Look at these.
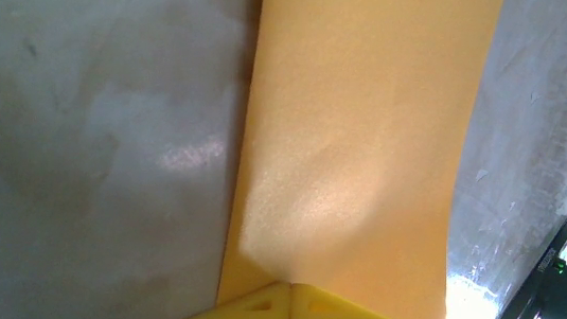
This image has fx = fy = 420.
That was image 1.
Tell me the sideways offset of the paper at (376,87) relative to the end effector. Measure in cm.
1.9cm to the right.

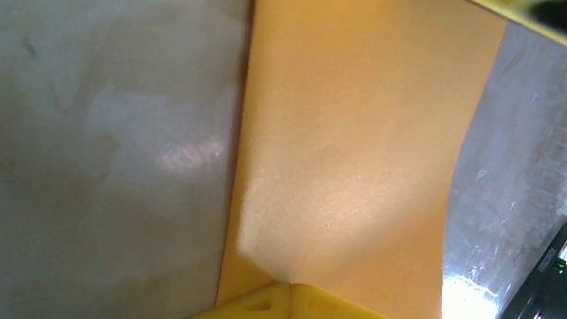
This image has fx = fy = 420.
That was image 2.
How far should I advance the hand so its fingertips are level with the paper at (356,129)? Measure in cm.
About 1.4cm.

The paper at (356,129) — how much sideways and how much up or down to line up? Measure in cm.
1.5cm to the right; 3.7cm up.

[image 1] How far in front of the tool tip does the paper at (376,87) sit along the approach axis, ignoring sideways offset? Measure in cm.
About 1.8cm.

